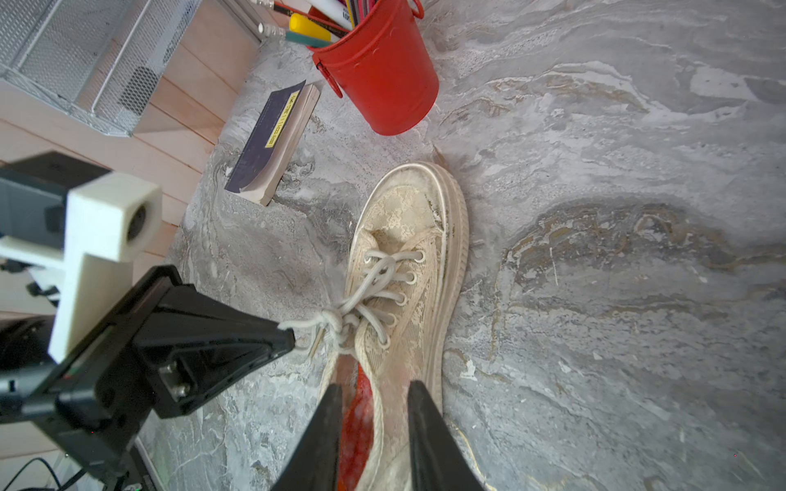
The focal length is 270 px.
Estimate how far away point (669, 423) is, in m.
0.149
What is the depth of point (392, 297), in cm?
18.1
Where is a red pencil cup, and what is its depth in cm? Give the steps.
Location: (375, 64)
Edges: (360, 23), (427, 113)
Apparent size = sqrt((427 - 360)**2 + (113 - 23)**2) = 112 px
Physical size ~ 11.0 cm
Depth = focal length * physical size / apparent size = 270 * 11.0 / 112 = 26.5 cm
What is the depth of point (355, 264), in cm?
23.2
